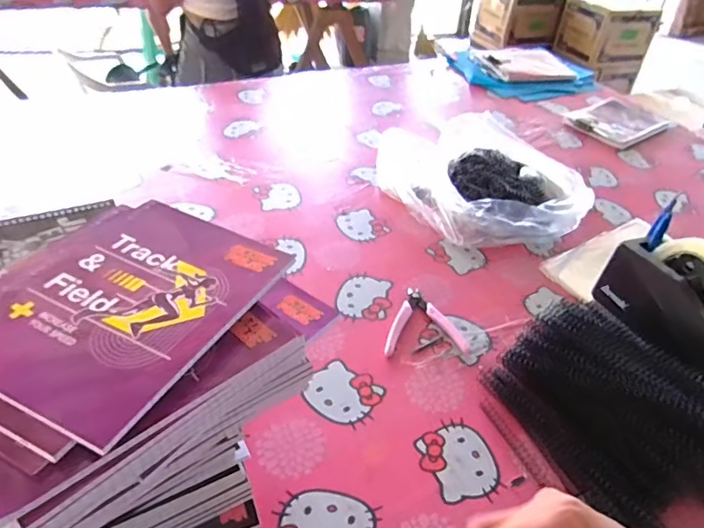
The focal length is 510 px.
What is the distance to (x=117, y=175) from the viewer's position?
85.5cm

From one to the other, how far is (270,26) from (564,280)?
4.482ft

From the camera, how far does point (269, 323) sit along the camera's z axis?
1.248 ft

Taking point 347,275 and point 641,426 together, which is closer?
point 641,426

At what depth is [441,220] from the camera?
2.530 feet

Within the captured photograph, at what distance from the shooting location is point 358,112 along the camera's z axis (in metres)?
1.09

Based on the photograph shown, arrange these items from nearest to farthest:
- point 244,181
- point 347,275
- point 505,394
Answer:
point 505,394
point 347,275
point 244,181

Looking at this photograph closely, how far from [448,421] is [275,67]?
60.58 inches

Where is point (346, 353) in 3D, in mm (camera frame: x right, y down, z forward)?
(-6, 107, 588)

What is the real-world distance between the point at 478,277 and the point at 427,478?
1.047 feet

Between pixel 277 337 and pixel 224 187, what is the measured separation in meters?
0.53

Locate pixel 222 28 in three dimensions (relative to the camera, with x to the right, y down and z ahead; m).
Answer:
(-0.378, -0.688, 1.571)

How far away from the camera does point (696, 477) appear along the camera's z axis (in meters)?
0.43

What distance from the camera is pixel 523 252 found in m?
0.76

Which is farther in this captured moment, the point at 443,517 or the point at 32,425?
the point at 443,517

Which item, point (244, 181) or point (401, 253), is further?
point (244, 181)

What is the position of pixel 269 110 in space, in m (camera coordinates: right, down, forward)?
(-0.170, -0.317, 1.095)

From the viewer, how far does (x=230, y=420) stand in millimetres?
363

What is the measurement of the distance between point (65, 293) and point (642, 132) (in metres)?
1.17

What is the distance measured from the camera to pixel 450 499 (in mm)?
461

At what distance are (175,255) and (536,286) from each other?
19.44 inches

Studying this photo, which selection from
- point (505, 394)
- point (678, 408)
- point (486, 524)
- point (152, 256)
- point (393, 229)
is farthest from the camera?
point (393, 229)

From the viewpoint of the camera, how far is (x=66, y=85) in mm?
2239
